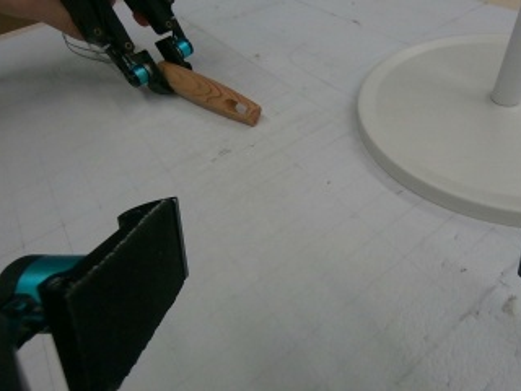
breadth of the wooden handle (metres)	0.022
